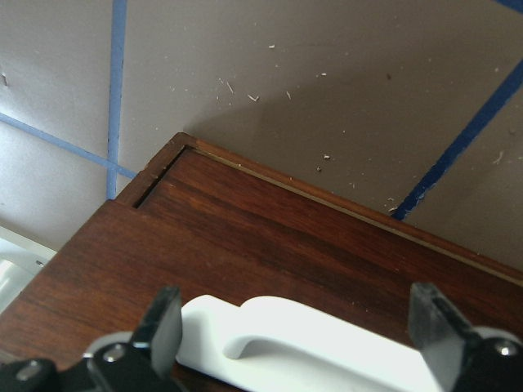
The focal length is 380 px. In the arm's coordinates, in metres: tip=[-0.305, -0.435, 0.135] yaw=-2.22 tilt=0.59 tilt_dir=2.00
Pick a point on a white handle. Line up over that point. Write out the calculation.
White handle: at (318, 330)
Where the gripper would land: (295, 287)
Error right in the image ≈ 0.014 m
Error up in the image ≈ -0.001 m
Image right, in the arm's axes = (cos(yaw), sin(yaw)) = (cos(-2.22), sin(-2.22)) = (-0.605, -0.797)
Image up, in the arm's axes = (-sin(yaw), cos(yaw)) = (0.797, -0.605)
Move = error right * image right + error up * image up = 0.014 * (-0.605, -0.797) + (-0.001) * (0.797, -0.605) = (-0.009, -0.011) m
New position = tip + move = (-0.305, -0.435) + (-0.009, -0.011) = (-0.314, -0.446) m
Distance to move = sqrt((-0.009)^2 + (-0.011)^2) = 0.014 m
Lined up before moving (within 0.02 m)? 0.014 < 0.02, so yes
